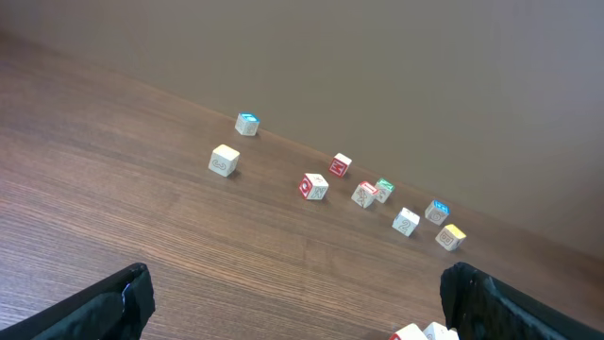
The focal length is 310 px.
Answer this for the image: the surface at (242, 207) closer to the camera than the surface at (528, 282)?
a. Yes
b. No
Answer: a
Answer this for the image: the surface at (444, 21) closer to the camera than the surface at (166, 210)?
a. Yes
b. No
Answer: b
Compute the depth of the surface at (511, 97) in camera coordinates.
a. 58.5 cm
b. 31.2 cm
c. 8.9 cm
d. 16.6 cm
Answer: a
